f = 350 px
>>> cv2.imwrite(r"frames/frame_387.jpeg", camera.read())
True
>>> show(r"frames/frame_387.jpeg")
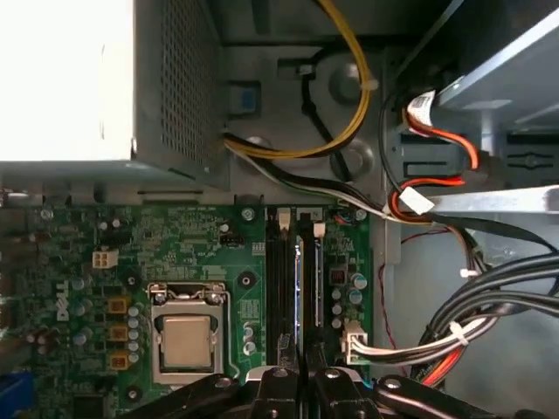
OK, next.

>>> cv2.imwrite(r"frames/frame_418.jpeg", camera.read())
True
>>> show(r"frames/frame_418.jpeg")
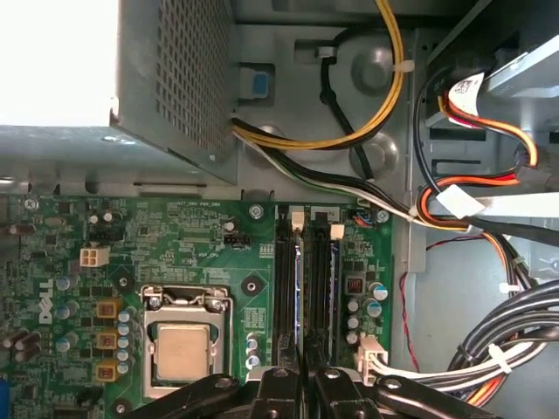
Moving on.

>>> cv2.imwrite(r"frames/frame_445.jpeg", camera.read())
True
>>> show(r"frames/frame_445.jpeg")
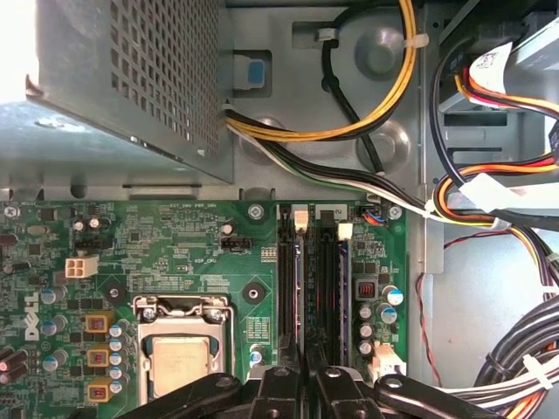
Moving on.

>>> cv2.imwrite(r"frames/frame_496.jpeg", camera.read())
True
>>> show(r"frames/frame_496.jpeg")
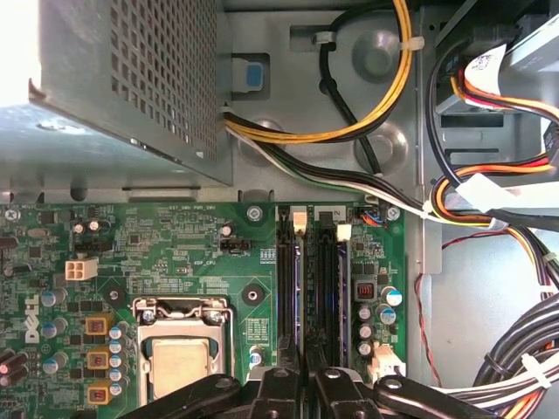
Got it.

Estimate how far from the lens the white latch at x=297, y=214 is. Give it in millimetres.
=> Approx. 166mm.
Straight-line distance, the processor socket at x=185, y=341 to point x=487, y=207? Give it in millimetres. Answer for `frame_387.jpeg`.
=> Approx. 185mm.
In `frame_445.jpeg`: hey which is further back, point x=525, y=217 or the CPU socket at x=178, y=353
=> The CPU socket at x=178, y=353.
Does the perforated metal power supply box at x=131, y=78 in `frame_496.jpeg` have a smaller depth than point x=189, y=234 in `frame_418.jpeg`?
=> Yes.
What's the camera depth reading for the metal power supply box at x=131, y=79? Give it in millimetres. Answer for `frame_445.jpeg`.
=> Approx. 68mm.
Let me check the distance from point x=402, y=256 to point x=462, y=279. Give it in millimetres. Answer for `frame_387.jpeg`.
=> Approx. 46mm.
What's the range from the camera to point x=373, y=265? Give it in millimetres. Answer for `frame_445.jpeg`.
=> Approx. 180mm.
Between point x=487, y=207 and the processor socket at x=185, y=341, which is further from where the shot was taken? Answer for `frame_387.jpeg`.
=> The processor socket at x=185, y=341.
